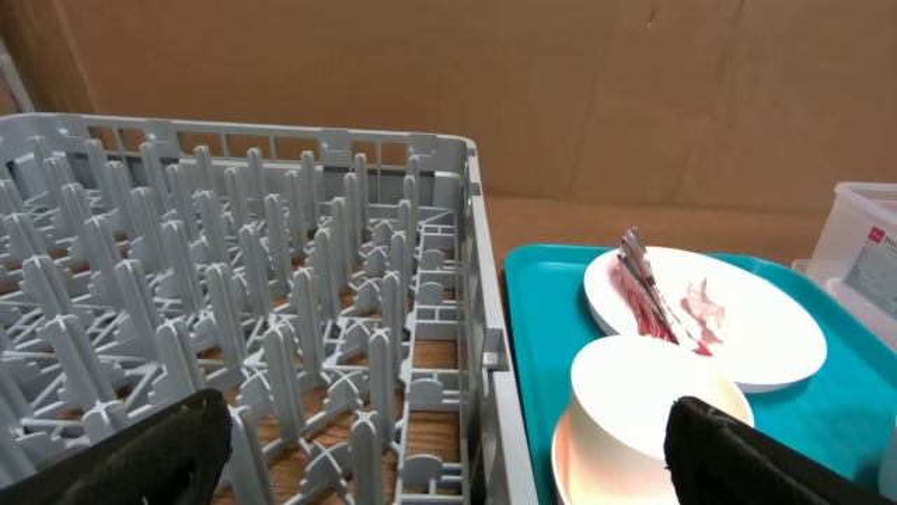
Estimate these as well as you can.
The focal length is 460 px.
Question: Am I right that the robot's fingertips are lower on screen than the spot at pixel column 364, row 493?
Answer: No.

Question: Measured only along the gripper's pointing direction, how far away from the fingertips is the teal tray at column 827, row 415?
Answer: Roughly 16.3 centimetres ahead of the tips.

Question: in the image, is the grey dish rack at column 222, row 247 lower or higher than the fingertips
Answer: The grey dish rack at column 222, row 247 is higher in the image.

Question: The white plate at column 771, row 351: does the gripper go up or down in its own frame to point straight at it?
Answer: Move down.

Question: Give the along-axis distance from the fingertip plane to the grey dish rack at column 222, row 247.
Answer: Around 27.7 centimetres forward.

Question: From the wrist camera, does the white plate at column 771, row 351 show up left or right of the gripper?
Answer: Right, as far as I can tell.

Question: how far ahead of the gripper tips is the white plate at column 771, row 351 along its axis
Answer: Something like 21.5 centimetres.

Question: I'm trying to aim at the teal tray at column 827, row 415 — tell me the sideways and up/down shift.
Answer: I'd say 26.4 centimetres right and 16.7 centimetres down.

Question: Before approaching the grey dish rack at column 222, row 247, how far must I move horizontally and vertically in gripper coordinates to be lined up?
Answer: Move 19.3 centimetres left and 9.2 centimetres down.

